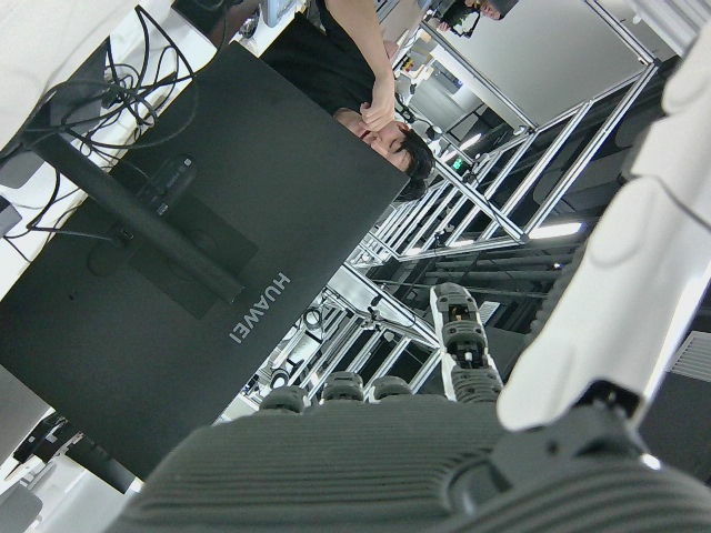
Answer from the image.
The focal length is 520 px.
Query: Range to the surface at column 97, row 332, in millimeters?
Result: 658 millimeters
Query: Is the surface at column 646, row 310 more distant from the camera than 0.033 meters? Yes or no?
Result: yes
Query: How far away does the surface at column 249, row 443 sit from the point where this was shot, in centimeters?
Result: 9 centimeters
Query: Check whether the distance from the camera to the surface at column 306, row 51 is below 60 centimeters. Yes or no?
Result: no
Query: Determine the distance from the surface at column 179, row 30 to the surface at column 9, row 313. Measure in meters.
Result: 0.47 meters
